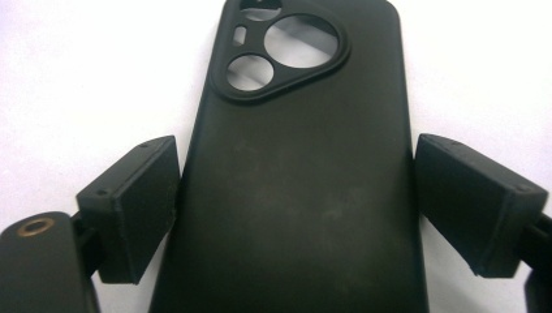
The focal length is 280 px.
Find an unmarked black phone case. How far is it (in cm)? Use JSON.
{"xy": [293, 239], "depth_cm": 7.6}
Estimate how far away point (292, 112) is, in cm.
9.1
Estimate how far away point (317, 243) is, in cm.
7.6
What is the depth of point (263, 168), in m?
0.084
